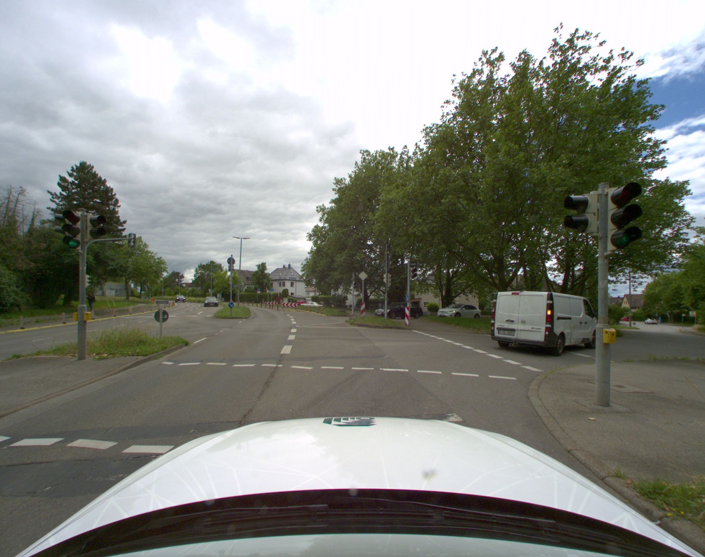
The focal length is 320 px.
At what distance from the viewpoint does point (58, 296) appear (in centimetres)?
2877

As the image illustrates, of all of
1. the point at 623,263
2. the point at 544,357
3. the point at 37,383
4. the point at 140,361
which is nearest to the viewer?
the point at 37,383

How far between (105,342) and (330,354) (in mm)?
5953

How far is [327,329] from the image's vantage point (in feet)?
51.0

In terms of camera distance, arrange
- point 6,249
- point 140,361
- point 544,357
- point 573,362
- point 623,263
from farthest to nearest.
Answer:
point 623,263 → point 6,249 → point 544,357 → point 573,362 → point 140,361

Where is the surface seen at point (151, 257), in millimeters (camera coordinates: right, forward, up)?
(-43227, 67005, 4389)

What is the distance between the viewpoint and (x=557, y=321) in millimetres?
9486

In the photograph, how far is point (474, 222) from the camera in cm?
1593

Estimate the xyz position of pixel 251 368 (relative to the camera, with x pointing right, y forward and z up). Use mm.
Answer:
(-2217, 6749, -1954)

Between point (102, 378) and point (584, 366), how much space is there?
10.7m

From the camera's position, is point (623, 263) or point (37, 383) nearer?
point (37, 383)

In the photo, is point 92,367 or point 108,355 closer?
point 92,367

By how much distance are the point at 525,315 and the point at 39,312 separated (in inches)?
1274

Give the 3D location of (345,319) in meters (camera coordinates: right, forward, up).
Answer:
(-0.56, 23.24, -3.02)

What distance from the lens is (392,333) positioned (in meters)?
13.5

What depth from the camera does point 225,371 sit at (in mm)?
6453

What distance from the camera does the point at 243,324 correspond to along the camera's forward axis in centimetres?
1844

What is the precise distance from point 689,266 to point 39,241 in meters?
68.0

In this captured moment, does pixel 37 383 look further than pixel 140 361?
No

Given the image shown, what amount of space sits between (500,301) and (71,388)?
36.1 ft

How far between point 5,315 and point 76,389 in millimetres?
24207

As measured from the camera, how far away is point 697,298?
40.9m

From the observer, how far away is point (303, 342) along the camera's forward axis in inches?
427
